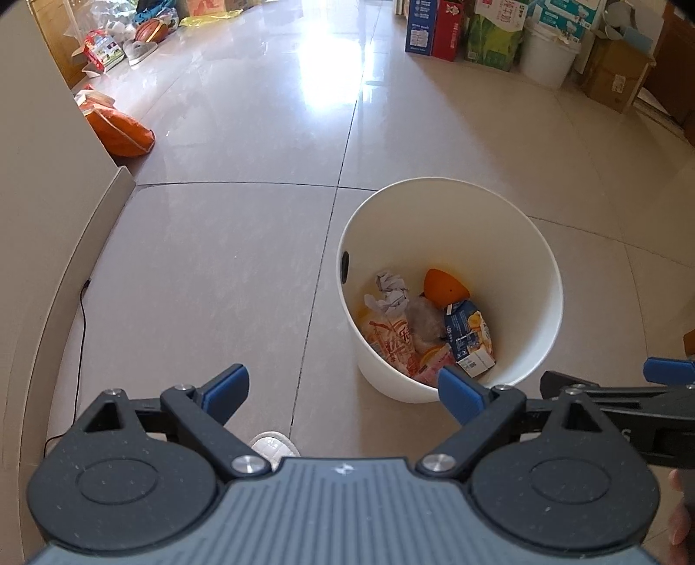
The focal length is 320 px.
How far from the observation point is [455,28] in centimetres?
88.9

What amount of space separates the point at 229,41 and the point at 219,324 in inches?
56.46

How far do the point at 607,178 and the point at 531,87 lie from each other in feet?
1.666

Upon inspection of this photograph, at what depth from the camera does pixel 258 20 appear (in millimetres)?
1305

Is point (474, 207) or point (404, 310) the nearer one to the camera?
point (474, 207)

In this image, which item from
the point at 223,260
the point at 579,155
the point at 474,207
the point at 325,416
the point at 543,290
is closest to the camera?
the point at 543,290

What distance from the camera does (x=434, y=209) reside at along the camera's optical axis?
399 mm

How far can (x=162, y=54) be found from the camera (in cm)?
119.9

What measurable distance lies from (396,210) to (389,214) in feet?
0.034

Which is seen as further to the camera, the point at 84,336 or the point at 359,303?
the point at 84,336

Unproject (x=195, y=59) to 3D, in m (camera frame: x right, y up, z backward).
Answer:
(-0.676, 1.037, -1.090)

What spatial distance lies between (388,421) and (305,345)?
0.185 meters

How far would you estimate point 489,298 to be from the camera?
449 millimetres

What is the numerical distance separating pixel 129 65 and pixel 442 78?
5.399ft

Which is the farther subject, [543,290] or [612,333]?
[612,333]

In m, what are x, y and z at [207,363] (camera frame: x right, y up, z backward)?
(-0.243, -0.123, -0.532)

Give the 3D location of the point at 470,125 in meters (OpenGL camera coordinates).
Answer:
(0.352, 0.477, -0.818)

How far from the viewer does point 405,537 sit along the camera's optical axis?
0.040 metres

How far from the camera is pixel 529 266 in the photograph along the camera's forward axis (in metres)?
0.348

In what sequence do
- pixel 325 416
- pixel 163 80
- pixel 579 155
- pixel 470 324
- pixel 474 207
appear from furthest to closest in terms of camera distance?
pixel 163 80
pixel 579 155
pixel 325 416
pixel 470 324
pixel 474 207

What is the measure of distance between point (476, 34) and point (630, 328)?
45.59 inches

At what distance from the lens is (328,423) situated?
0.492 meters

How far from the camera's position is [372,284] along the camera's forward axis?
477 millimetres
